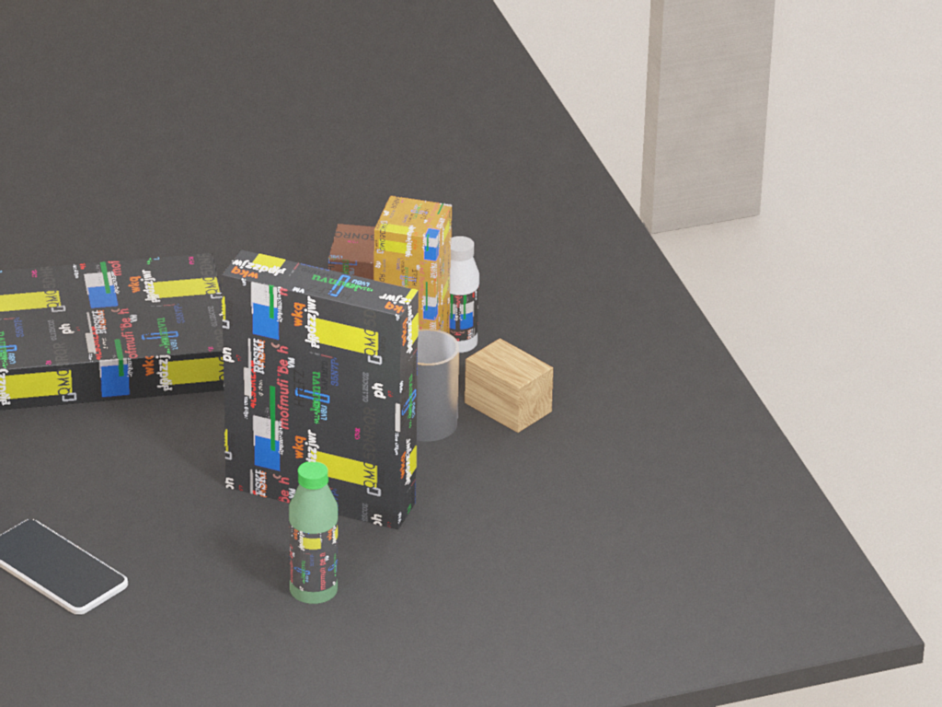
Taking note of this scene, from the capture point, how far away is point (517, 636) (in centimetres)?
415.6

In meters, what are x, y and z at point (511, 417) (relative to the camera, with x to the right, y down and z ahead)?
(0.044, 0.070, 4.438)

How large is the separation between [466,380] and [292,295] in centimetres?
35.3

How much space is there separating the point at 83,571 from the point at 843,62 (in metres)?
2.875

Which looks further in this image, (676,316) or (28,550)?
(676,316)

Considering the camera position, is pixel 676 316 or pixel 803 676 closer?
pixel 803 676

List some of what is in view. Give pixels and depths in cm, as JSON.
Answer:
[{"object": "box", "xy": [320, 385], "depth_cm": 422.6}, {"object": "block", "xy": [509, 385], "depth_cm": 441.7}]

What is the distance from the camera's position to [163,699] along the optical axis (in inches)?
160.06

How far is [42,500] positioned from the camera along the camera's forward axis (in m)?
4.328

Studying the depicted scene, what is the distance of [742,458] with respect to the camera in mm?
4412

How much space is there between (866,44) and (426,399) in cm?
262.5

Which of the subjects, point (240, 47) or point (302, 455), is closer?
point (302, 455)

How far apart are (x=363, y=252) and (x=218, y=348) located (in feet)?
0.765

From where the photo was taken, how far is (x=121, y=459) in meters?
4.389

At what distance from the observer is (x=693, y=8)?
6.148 m

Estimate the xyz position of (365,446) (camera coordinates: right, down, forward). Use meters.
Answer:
(-0.110, 0.097, 4.249)

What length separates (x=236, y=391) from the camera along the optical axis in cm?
427.2

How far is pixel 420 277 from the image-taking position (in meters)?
4.420
